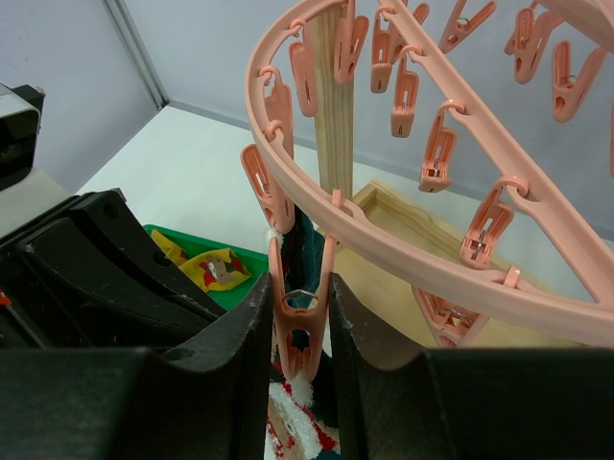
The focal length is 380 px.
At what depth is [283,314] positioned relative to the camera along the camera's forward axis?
15.1 centimetres

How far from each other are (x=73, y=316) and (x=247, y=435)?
0.12m

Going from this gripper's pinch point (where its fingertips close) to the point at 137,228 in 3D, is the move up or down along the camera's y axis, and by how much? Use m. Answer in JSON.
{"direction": "up", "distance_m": 0.022}

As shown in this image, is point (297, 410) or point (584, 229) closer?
point (584, 229)

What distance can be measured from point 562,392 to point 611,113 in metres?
0.61

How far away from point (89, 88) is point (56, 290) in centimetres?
77.2

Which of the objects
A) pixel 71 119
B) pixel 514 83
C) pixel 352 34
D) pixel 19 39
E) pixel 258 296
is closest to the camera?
pixel 258 296

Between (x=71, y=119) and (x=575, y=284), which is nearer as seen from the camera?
(x=575, y=284)

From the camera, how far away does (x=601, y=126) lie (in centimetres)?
50.0

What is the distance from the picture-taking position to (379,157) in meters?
0.74

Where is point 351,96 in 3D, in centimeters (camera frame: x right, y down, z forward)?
(4.9, -14.2, 39.6)

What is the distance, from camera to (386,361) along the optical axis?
0.07 metres

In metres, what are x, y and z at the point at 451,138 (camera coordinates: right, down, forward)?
(0.080, -0.050, 0.203)

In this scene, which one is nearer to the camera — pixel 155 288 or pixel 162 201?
pixel 155 288

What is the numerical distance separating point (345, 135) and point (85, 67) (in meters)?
0.62

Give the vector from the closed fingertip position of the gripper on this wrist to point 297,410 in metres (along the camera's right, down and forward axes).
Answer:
(-0.001, 0.061, 0.021)

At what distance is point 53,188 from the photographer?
17.4 centimetres

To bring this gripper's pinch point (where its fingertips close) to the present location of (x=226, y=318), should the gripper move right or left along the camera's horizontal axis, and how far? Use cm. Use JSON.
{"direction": "left", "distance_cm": 1.9}

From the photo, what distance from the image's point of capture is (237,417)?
0.07 meters

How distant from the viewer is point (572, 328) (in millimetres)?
126

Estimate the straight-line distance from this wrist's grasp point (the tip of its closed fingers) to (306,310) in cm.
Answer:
1.2

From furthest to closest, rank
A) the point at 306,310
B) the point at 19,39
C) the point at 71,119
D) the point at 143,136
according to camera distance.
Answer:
the point at 143,136
the point at 71,119
the point at 19,39
the point at 306,310

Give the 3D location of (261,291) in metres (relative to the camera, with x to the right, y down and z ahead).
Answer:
(-0.014, 0.020, 0.123)

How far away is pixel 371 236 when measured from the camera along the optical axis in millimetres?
133

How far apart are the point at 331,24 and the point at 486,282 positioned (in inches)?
10.40

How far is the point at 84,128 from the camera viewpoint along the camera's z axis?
789 mm

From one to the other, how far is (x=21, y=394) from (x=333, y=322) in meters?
0.09
